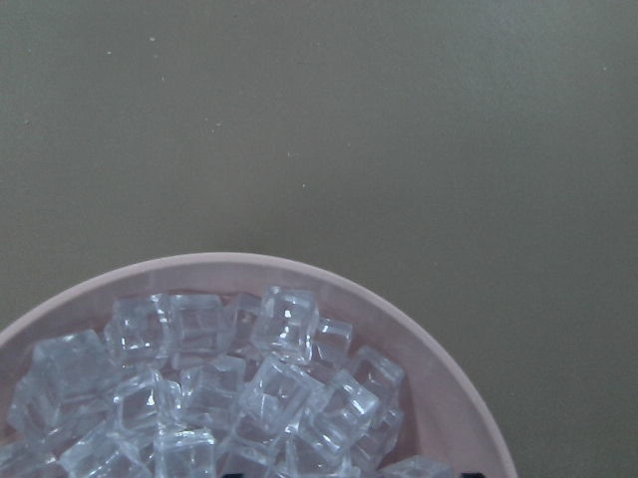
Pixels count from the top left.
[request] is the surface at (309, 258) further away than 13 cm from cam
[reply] yep
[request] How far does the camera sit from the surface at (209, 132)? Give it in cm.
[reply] 26.3 cm
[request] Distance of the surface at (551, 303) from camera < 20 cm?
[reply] nope
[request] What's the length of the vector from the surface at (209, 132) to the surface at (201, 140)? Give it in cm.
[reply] 0.6 cm
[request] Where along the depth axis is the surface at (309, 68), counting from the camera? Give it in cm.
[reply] 27.4 cm
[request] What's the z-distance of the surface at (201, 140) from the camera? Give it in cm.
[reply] 26.1 cm
